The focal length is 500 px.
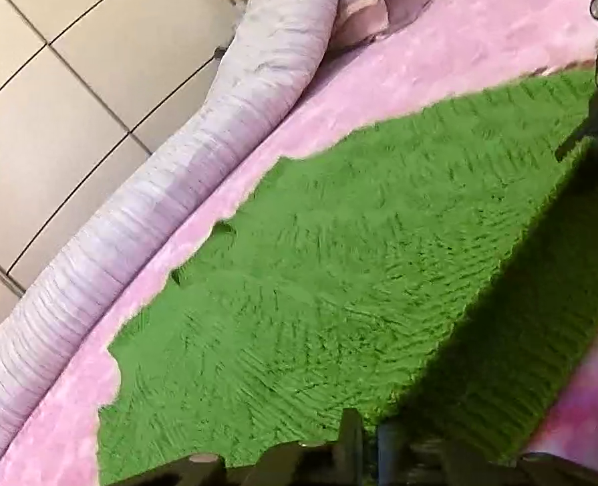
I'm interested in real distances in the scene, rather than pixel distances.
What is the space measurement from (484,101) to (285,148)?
1.407ft

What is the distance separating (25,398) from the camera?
74.2 centimetres

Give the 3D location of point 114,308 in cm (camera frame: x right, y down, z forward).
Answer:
(-31.3, 10.1, 80.1)

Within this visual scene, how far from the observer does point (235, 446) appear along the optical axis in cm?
24.3

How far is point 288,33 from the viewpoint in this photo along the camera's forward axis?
94.9 cm

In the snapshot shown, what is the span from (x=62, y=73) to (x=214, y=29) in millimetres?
724

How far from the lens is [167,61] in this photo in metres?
2.106

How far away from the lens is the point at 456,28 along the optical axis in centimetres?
63.2

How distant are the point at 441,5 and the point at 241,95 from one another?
1.347 ft

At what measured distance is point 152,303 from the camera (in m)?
0.584

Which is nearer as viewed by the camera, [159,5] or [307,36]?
[307,36]

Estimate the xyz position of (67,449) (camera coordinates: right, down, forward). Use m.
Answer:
(-0.277, 0.226, 0.503)

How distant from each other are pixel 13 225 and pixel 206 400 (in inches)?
72.42

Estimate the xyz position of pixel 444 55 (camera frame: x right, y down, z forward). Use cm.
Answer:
(16.7, -23.0, 55.8)

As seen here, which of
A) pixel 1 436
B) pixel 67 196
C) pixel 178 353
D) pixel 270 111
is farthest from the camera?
pixel 67 196

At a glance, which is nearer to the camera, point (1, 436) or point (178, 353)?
point (178, 353)

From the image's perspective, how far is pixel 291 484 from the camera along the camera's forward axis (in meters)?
0.084

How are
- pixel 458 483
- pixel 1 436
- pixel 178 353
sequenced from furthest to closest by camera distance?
pixel 1 436 > pixel 178 353 > pixel 458 483

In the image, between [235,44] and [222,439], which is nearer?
[222,439]

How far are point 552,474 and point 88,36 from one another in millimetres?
2304

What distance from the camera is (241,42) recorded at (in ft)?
3.689

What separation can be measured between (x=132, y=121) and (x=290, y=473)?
2177mm

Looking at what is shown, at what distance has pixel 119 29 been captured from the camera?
199.1 centimetres
